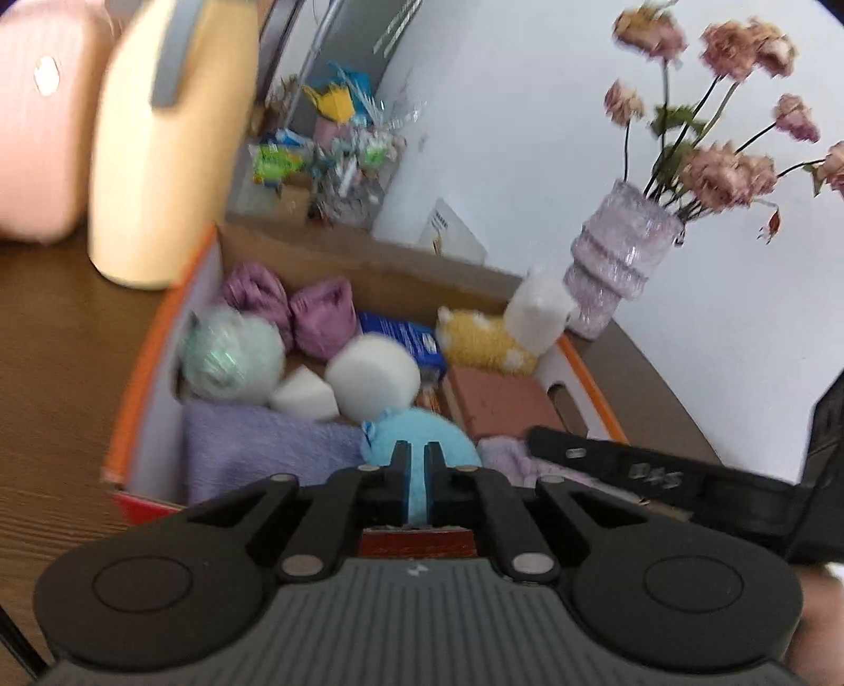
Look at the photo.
1. Viewing this photo on a small screen that starts at the top and scrolls down, which of the yellow jug at 169,148 or the smaller white wedge at 304,396 comes into view first?
The yellow jug
2. Someone named the side of the white foam roll at 372,375 that the white plush at 538,312 is on and got it right. Which side did they name, right or left?
Right
3. With one ping from a sonar on the camera, would it pick up the echo off the yellow plush at 486,343 before the one off the yellow jug at 169,148?
No
4. For someone standing across from the camera and looking straight back at it, is the white plush at 538,312 to the right or left of the white foam roll at 372,375?
Left
5. If you cut the photo in half but wanted to keep the part of the orange-rimmed box at 143,380, which half would you keep, left or right?
Left
6. Would the orange-rimmed box at 143,380 be left of centre in a horizontally flipped copy of this image?
No
